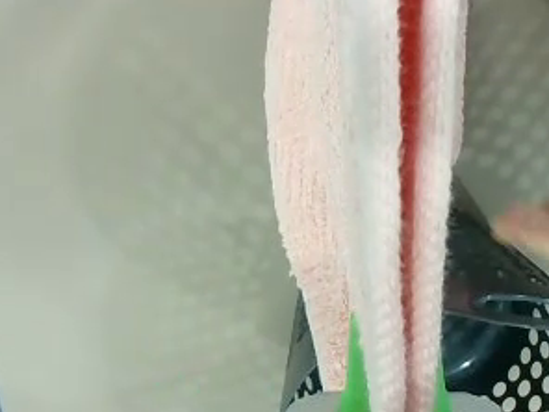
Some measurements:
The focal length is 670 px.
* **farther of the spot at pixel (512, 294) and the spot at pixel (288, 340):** The spot at pixel (288, 340).
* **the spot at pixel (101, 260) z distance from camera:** 55.1 cm.
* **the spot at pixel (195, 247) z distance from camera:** 54.5 cm.
